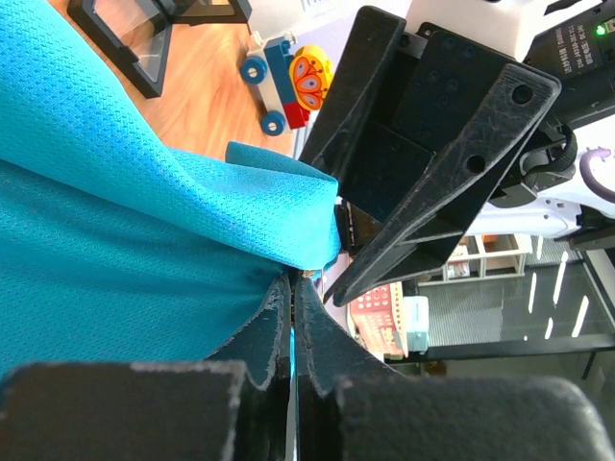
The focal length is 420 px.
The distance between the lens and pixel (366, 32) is 19 cm.
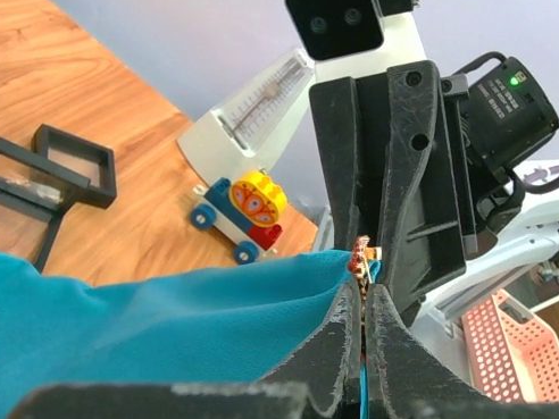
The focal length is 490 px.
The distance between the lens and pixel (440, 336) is 78 cm.
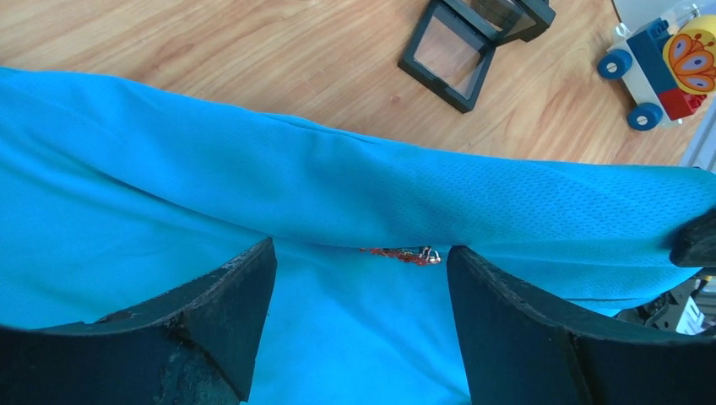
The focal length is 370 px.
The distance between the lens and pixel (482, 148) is 30 cm.
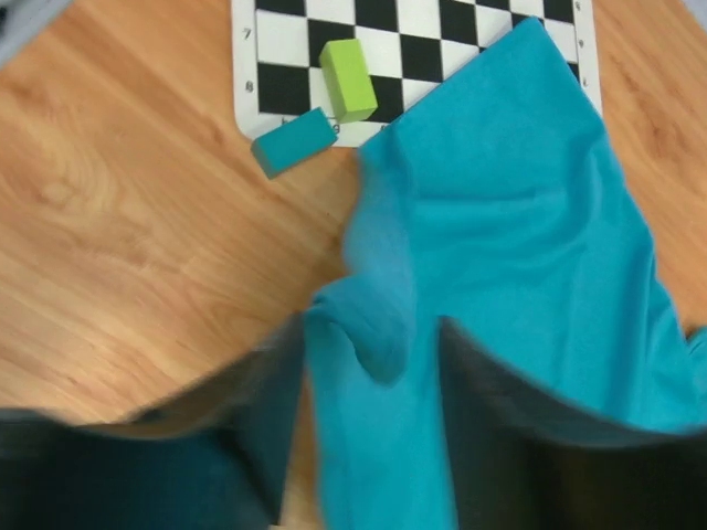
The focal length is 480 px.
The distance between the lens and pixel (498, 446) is 8 cm.
